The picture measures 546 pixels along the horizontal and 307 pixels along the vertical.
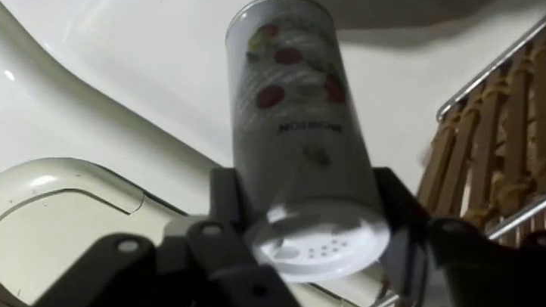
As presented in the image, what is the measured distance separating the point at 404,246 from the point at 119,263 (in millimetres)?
71

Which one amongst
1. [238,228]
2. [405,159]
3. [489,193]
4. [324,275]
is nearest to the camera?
[238,228]

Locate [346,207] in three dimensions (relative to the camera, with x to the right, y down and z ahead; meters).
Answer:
(0.018, 0.014, 0.145)

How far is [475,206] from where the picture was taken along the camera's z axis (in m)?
0.23

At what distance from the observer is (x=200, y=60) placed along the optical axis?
26.8cm

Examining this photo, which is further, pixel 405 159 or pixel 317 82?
pixel 405 159

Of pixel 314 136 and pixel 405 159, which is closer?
pixel 314 136

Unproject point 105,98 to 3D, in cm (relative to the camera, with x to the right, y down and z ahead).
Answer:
(-8.7, -2.8, 27.9)

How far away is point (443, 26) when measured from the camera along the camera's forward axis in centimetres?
27.0

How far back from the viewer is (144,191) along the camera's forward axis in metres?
0.32

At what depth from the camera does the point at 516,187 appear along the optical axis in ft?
0.71

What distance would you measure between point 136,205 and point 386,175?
0.19 meters

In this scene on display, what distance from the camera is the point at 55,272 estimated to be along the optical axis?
1.129 feet

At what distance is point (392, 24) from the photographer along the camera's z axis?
26.5 centimetres

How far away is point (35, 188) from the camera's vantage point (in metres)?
0.29

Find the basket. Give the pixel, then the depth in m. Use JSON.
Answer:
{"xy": [545, 115], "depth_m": 0.230}

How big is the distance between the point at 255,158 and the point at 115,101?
150 millimetres

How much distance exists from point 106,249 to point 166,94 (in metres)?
0.17
